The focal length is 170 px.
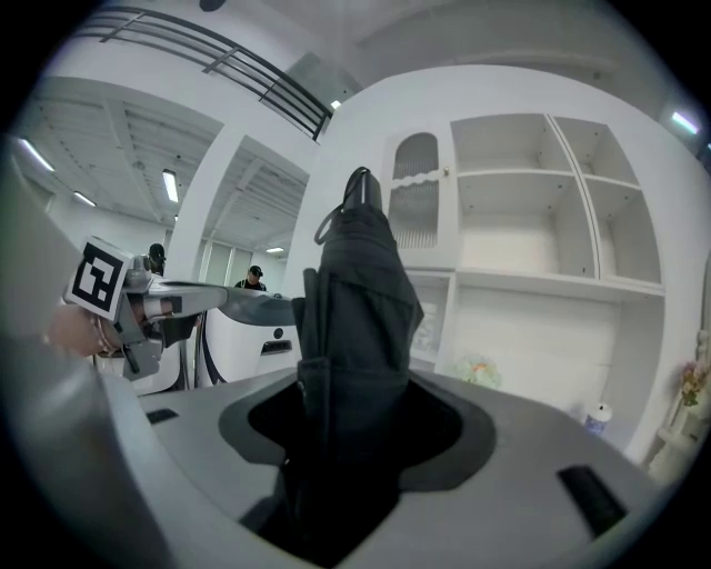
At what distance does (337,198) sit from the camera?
1.198 metres

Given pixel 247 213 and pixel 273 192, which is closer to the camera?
pixel 273 192

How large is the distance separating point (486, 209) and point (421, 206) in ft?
1.064

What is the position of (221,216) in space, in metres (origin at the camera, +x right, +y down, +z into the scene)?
(-3.165, -1.629, 3.129)

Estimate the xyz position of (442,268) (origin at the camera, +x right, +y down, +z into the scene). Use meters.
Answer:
(0.239, -0.048, 0.433)

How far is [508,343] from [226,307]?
3.752 ft

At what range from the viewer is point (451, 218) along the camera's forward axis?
431 mm

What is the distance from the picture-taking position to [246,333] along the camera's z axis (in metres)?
0.619

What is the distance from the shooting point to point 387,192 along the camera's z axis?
0.591 metres

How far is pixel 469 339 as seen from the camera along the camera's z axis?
0.565 metres

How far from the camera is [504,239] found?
52.6 cm

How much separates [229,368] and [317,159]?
6.776 ft

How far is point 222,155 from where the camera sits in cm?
92.4

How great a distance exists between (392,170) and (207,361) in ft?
3.837

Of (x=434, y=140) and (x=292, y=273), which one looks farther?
(x=292, y=273)

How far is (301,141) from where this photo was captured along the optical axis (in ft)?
4.837

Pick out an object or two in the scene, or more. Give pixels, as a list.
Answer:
- umbrella (358, 311)

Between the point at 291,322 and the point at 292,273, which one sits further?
the point at 292,273
